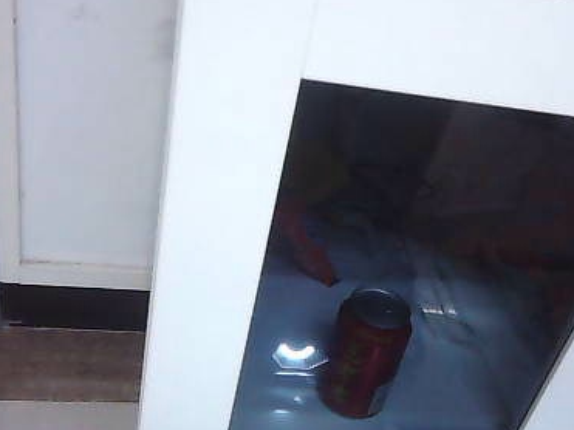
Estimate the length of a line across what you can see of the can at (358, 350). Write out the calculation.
Actual size ≈ 5.9 cm
Endpoints: (334, 344), (400, 362)
Apparent size = sqrt((400 - 334)^2 + (362 - 344)^2) = 68 px
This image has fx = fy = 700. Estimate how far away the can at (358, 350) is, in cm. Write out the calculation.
Depth = focal length * actual size / apparent size = 700 * 5.9 / 68 = 60.7 cm
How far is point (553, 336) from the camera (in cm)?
56.9
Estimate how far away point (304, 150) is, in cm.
46.7
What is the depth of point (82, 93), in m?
0.960
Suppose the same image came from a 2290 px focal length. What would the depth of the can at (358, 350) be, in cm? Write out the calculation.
Depth = focal length * actual size / apparent size = 2290 * 5.9 / 68 = 198.7 cm
